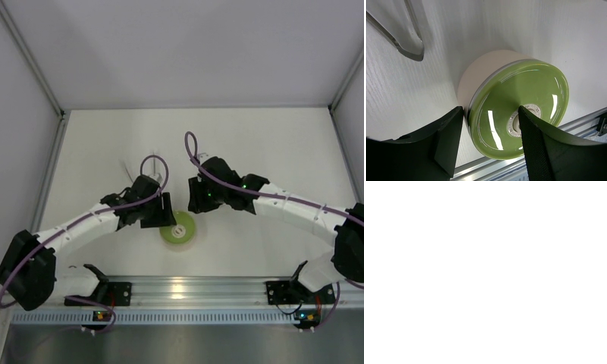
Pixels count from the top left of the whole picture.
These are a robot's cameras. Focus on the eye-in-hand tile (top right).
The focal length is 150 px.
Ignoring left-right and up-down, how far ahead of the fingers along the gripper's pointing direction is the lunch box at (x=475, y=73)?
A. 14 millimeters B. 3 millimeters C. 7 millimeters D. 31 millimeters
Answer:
D.
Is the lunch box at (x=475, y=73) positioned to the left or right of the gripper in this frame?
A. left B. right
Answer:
A.
